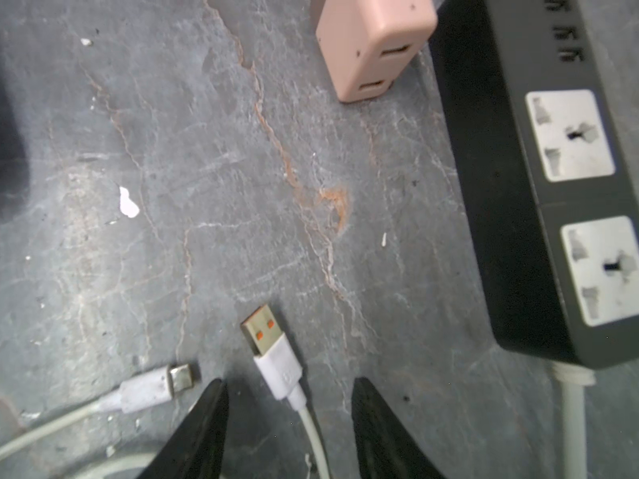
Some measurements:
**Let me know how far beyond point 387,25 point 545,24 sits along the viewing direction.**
1.2in

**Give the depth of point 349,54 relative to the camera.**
4.1in

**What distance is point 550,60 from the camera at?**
4.7in

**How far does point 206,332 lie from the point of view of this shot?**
3.8in

